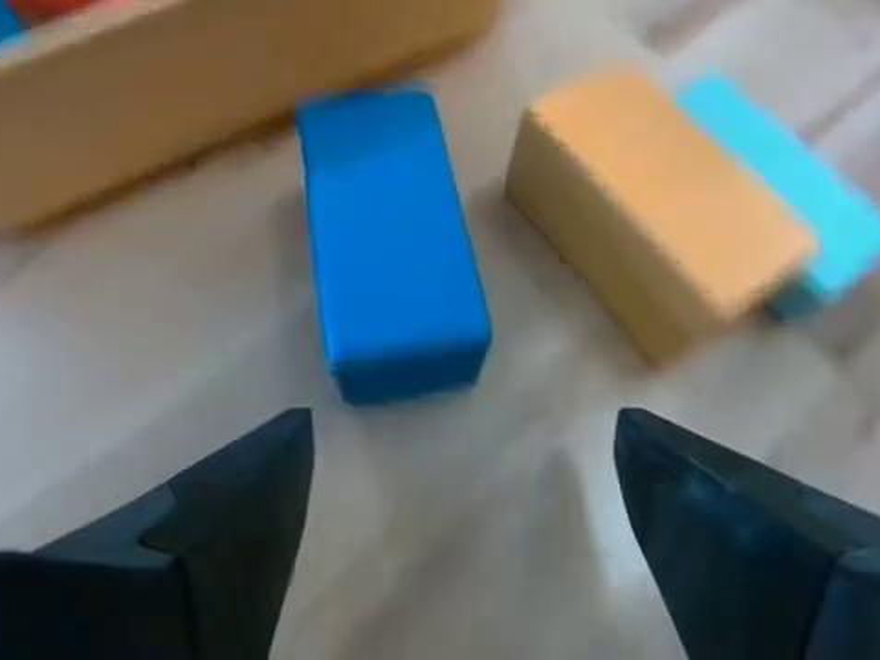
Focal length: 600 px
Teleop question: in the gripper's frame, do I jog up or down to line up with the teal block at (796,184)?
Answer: up
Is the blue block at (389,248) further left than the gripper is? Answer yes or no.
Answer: yes
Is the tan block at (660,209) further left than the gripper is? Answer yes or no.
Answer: no
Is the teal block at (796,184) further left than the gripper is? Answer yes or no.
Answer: no
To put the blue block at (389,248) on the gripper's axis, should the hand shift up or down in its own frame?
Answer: up
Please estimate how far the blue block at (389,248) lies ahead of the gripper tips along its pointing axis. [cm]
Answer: approximately 1.4cm
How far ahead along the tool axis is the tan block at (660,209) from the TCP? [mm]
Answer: approximately 21mm
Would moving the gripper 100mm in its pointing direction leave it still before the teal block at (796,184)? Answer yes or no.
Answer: no
